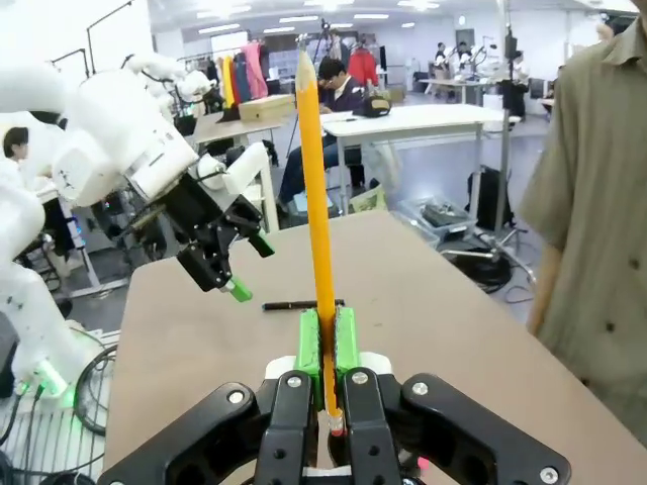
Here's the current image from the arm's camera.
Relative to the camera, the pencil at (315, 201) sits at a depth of 12 centimetres.
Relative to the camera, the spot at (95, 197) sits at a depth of 39 centimetres.
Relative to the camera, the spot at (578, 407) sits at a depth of 34 centimetres.
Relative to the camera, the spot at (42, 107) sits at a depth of 40 centimetres.
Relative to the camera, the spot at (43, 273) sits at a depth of 207 centimetres.
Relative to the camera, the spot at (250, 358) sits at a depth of 48 centimetres.
